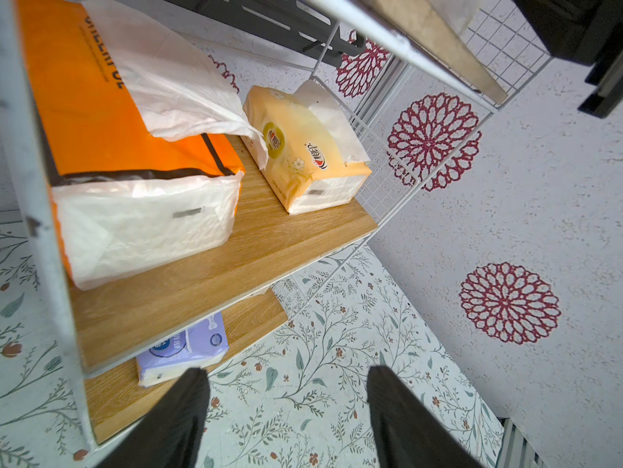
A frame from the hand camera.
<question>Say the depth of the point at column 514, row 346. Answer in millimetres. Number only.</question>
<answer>614</answer>
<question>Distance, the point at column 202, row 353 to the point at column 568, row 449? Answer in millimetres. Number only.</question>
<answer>771</answer>
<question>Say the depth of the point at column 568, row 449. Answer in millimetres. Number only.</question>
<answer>583</answer>
